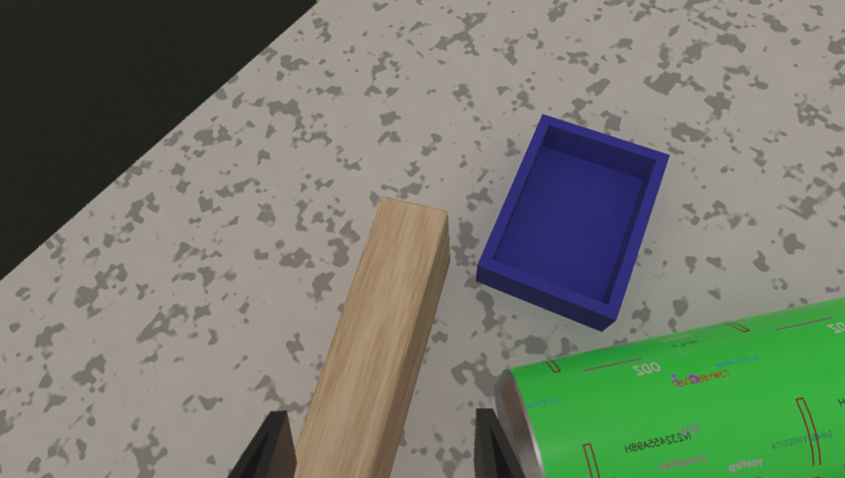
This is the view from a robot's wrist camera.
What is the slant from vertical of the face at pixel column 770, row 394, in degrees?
82°
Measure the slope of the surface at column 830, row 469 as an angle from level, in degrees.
42°
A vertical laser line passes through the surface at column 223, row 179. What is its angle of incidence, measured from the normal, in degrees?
0°
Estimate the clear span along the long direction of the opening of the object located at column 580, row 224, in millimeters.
62 millimetres
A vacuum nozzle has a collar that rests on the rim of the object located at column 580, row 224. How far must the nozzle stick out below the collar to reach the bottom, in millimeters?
16 millimetres
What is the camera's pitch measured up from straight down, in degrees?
22°
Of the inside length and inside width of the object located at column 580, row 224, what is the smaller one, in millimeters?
43 millimetres
